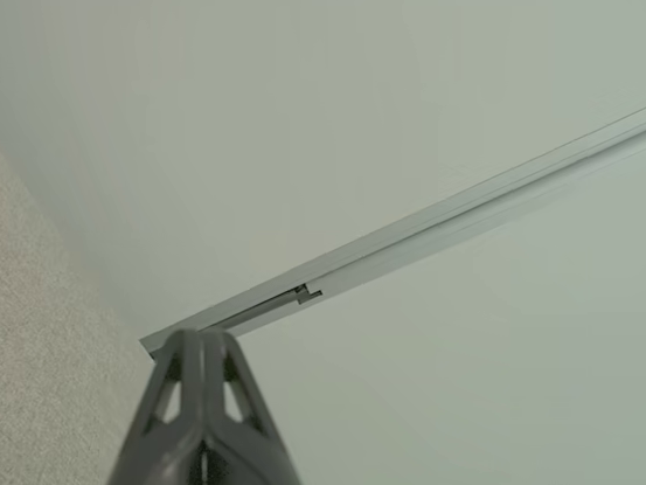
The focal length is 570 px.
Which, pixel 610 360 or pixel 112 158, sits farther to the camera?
pixel 610 360

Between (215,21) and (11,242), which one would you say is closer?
(11,242)

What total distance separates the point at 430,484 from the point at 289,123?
2.183ft

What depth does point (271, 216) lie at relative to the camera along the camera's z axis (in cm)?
73.0

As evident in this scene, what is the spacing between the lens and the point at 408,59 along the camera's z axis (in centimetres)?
68.6

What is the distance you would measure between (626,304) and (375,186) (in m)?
0.425

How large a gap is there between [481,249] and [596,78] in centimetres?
23.4

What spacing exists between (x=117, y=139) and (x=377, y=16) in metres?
0.316

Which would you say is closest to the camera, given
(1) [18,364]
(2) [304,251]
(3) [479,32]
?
(1) [18,364]

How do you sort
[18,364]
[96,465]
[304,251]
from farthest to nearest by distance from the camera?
[304,251] > [96,465] > [18,364]

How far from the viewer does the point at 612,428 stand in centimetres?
99.1

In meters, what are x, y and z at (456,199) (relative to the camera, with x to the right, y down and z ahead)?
(0.164, -0.052, 0.772)

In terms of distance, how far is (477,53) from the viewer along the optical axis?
69.9cm

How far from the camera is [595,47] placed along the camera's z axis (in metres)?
0.725

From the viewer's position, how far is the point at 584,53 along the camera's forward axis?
2.379ft

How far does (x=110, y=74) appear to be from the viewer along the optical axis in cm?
62.0

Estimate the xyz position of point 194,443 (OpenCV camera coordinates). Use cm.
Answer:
(-1.7, 2.8, 7.5)

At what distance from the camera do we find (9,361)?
25.4 cm

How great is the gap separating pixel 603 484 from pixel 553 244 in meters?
0.503

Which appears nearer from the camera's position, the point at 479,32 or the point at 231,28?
the point at 231,28

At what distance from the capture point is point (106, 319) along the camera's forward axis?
40.6 cm

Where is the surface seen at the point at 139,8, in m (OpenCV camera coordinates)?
(-0.192, -0.246, 0.601)

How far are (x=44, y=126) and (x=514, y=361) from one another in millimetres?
732
